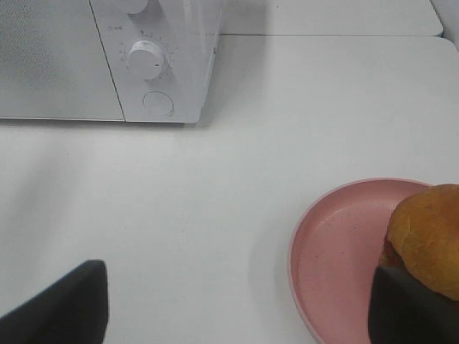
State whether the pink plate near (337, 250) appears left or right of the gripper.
right
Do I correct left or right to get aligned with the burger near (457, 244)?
right
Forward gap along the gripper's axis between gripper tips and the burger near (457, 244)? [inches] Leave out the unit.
5.6
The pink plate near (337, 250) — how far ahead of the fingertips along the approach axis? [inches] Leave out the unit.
9.7
